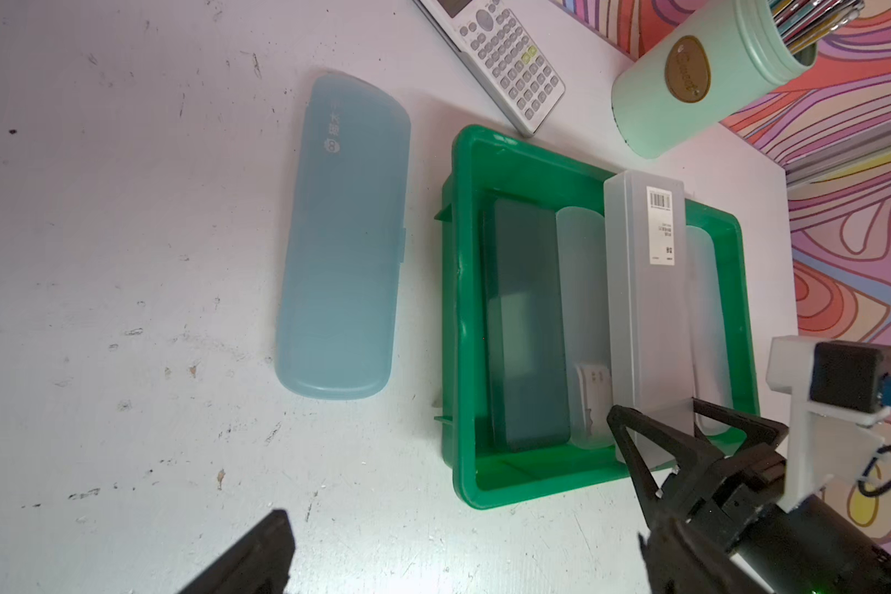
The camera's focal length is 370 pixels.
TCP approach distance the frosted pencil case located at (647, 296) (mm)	208
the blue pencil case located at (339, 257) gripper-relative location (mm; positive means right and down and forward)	[-88, -12, 182]
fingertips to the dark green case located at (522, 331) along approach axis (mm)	209
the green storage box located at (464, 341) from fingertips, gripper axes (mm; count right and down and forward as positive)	[-2, 30, 148]
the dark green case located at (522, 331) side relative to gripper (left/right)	right
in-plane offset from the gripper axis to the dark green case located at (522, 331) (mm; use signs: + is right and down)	[45, 55]
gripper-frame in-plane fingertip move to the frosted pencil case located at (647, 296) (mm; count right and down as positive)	[143, 26]
